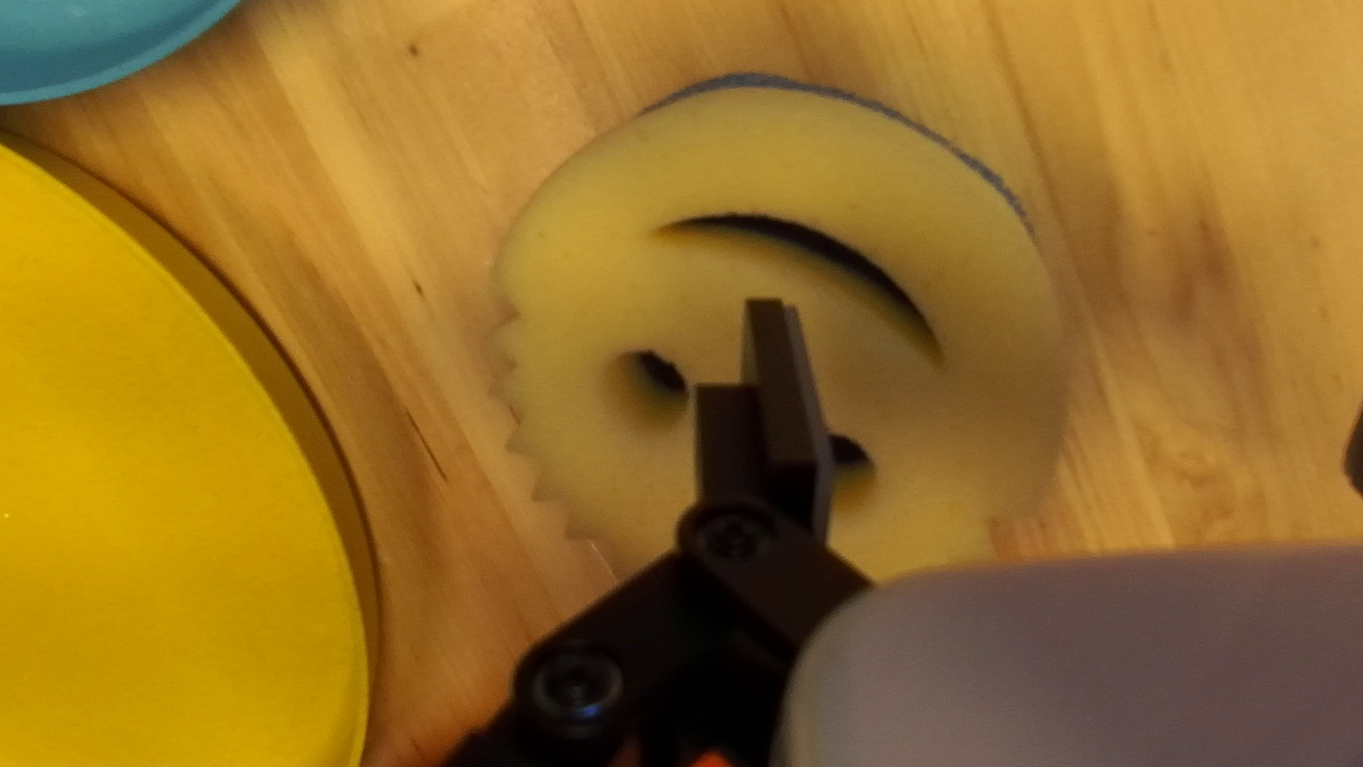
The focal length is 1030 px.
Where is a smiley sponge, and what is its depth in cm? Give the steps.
Position in the image: (771, 190)
Opposite edges: (513, 319), (1059, 332)
Size in the image = √((1059 − 513)² + (332 − 319)²) = 546 px
True size ≈ 9.3 cm
Distance = focal length × true size / size in the image = 1030 × 9.3 / 546 = 17.5 cm
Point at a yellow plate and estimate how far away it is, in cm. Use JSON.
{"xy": [57, 552], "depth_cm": 29.4}
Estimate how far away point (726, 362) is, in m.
0.180
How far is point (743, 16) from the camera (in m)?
0.195
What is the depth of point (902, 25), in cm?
18.8
